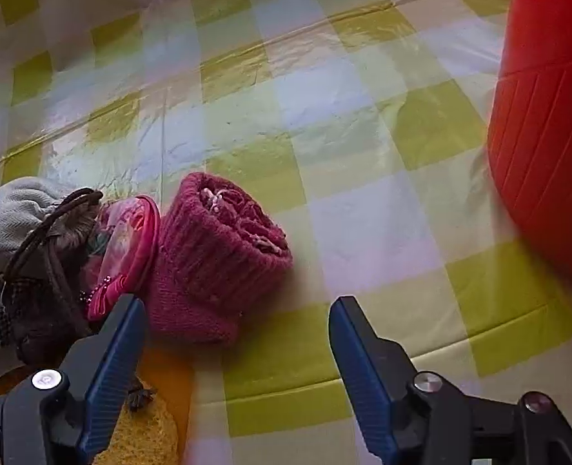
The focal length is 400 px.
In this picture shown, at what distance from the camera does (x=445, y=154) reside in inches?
7.98

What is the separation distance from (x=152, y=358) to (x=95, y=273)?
5.4 cm

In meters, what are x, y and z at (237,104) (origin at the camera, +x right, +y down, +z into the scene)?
(-0.033, -0.089, 0.266)

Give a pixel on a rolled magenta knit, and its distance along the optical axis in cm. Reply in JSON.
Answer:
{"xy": [220, 258], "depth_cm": 15.9}

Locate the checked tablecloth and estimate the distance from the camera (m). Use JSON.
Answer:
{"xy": [307, 77], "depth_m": 0.259}

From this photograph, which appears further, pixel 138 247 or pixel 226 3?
pixel 226 3

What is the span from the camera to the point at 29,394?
6.5 centimetres

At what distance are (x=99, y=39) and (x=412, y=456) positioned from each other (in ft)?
1.410

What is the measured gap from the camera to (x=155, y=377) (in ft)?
0.601

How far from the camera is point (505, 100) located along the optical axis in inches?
5.73

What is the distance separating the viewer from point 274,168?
231 mm

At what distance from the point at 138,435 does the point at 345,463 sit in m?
0.093

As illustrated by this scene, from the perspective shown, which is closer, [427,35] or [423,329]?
[423,329]

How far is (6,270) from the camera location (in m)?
0.168

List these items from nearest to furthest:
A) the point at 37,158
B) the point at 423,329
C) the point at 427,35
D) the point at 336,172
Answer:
1. the point at 423,329
2. the point at 336,172
3. the point at 427,35
4. the point at 37,158

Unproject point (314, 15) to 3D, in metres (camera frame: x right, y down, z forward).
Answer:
(0.028, -0.177, 0.293)

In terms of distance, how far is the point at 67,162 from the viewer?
0.293 metres

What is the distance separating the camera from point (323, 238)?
201 mm

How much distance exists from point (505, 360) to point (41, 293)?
0.225 meters

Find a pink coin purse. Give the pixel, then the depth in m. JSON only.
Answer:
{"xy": [123, 251], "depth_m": 0.180}
